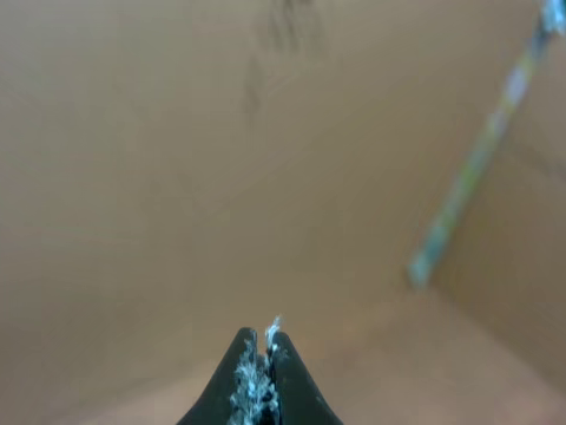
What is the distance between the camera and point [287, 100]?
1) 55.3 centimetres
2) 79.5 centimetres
1)
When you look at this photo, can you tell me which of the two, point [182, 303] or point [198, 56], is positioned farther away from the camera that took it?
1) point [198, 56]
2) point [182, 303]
2)
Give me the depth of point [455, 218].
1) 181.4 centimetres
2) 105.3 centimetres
2)
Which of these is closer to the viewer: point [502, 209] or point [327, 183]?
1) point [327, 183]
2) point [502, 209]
1)
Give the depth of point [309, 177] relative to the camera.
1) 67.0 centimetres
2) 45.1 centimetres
1)
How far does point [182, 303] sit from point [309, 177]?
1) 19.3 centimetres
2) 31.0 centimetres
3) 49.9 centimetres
2)
